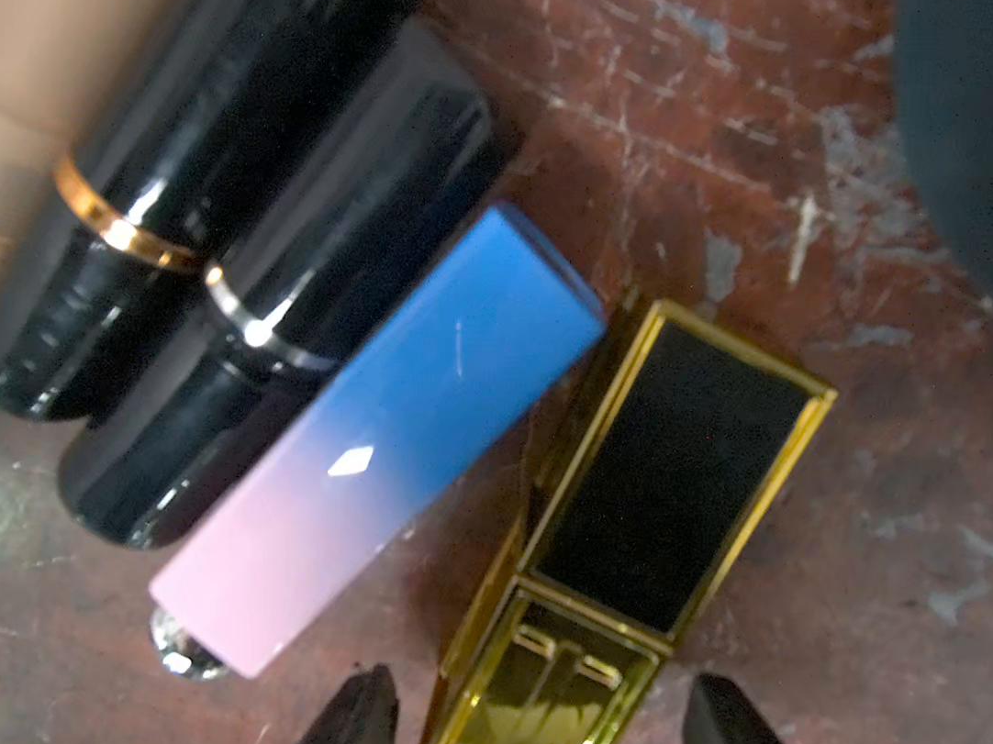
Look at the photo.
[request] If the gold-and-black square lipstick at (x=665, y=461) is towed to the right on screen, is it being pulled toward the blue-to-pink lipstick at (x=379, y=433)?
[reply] No
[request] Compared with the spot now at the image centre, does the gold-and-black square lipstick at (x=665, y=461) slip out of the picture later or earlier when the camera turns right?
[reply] Later
